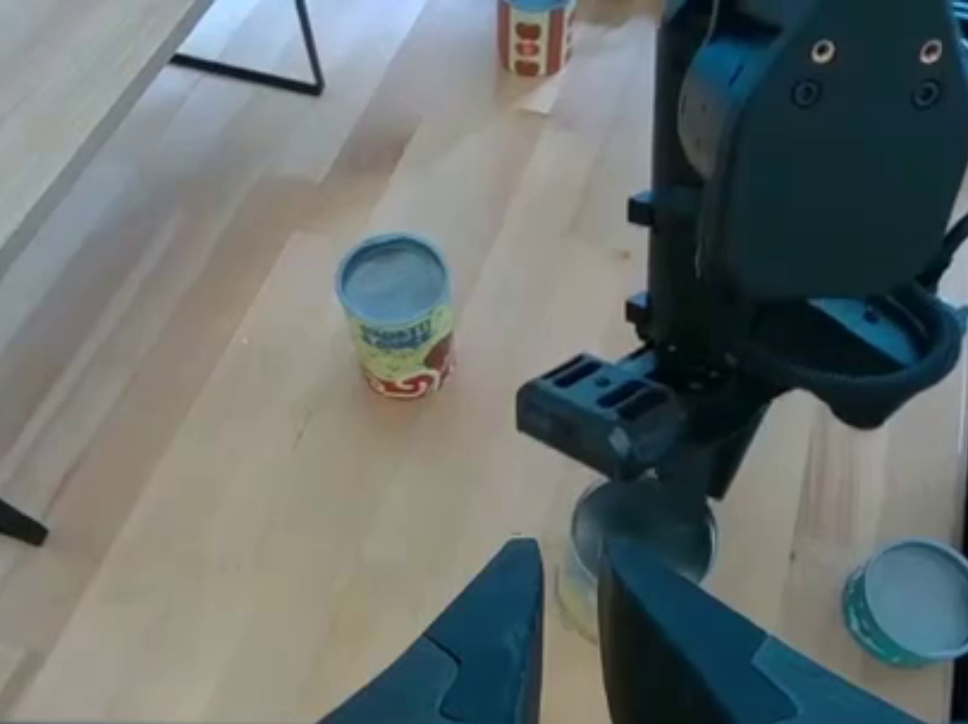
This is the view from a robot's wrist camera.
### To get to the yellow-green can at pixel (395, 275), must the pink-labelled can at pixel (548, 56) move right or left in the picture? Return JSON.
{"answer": "left"}

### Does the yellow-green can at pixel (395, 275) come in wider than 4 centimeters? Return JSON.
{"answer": true}

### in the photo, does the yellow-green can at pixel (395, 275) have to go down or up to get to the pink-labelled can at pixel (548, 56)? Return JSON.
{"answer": "up"}

